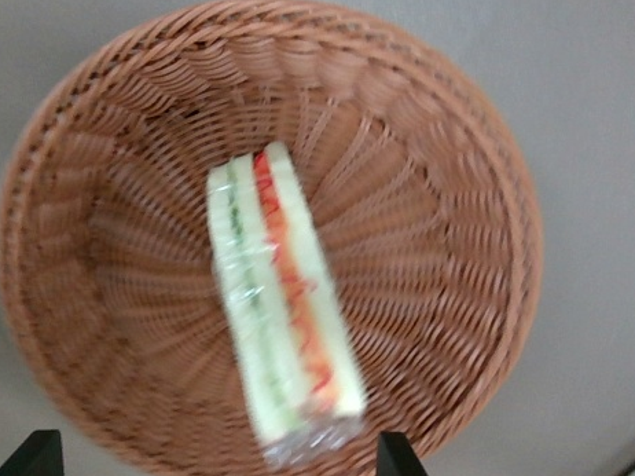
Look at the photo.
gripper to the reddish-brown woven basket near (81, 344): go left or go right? It's left for the reddish-brown woven basket near (81, 344).
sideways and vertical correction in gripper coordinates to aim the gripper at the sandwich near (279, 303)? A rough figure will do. Move 2 cm right and 2 cm up.
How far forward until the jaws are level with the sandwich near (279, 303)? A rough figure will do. Around 9 cm forward.
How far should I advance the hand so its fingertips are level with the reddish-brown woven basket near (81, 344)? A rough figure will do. Still 17 cm.
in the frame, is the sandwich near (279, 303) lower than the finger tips No.
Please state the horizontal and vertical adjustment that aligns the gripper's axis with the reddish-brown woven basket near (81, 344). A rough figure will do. Shift 10 cm left and 2 cm down.
